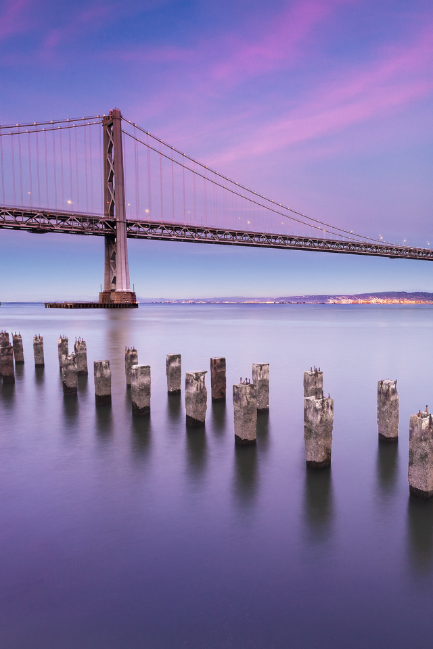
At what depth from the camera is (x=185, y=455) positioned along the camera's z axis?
21.9 feet

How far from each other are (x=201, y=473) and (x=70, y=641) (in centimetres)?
303

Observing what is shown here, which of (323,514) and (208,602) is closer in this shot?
(208,602)

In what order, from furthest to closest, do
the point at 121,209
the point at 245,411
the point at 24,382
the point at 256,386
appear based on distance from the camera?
the point at 121,209, the point at 24,382, the point at 256,386, the point at 245,411

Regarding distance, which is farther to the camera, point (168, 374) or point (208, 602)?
point (168, 374)

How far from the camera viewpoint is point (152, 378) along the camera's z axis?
495 inches

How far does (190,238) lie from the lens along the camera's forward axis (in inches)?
2432

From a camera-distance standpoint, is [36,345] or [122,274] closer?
[36,345]

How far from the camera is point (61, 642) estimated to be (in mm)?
3057

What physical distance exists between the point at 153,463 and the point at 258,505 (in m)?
1.85

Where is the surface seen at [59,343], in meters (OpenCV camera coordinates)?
(-4.45, 0.54, 13.27)

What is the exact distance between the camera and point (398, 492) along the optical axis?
5.32 meters

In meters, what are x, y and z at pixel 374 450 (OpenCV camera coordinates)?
(2.27, 1.81, 6.75)

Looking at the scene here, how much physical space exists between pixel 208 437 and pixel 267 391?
166 centimetres

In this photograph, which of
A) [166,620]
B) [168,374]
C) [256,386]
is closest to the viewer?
[166,620]

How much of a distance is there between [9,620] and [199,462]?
3322mm

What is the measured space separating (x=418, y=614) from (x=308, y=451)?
2.51 metres

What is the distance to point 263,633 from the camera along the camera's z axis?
10.3 feet

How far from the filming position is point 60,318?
50.0m

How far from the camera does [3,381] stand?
12195mm

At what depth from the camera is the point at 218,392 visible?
926 cm

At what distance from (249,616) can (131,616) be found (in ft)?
2.73

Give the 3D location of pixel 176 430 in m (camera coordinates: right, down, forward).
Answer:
(-0.66, 1.74, 7.69)
